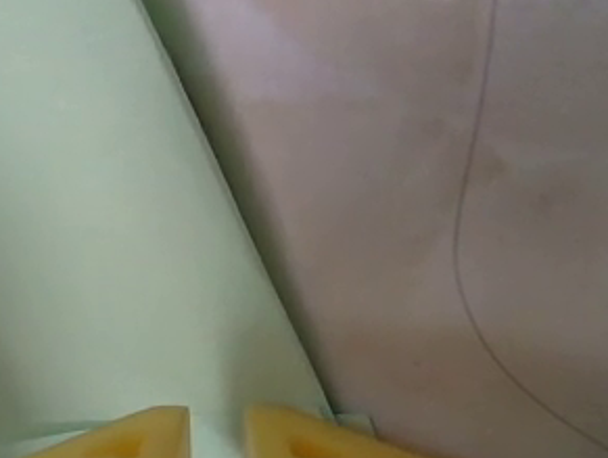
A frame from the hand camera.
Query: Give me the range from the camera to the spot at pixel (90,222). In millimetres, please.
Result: 110 millimetres
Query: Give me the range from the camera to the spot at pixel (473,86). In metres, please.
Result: 0.070 metres
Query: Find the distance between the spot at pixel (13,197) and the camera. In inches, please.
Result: 4.6 inches
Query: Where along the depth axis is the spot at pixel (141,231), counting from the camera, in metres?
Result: 0.104 metres
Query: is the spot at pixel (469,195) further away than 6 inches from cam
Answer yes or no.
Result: No
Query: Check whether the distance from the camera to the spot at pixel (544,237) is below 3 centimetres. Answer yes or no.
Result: No
